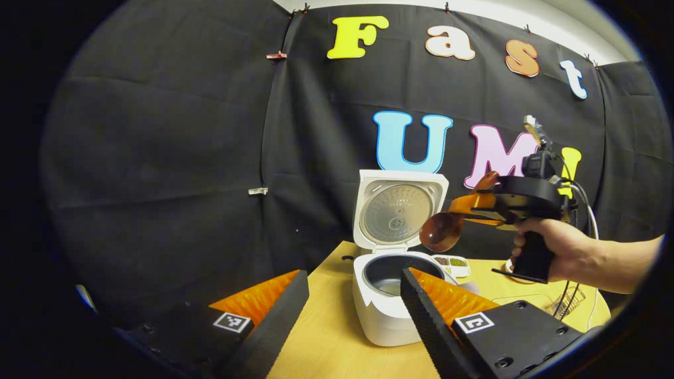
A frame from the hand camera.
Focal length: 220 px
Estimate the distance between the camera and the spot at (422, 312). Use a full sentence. From the viewpoint of this photo, the spot at (422, 312) is 9.1 cm away.
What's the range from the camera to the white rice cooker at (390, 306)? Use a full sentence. Along the camera's viewing axis, the white rice cooker at (390, 306) is 32.4 cm out.
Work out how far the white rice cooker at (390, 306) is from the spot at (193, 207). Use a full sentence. The 3D distance between the white rice cooker at (390, 306) and the spot at (193, 207) comes to 72.5 cm.
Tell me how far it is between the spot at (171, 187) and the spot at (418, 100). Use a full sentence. The straight-line distance between the spot at (171, 187) and the spot at (418, 100) is 101.4 cm.
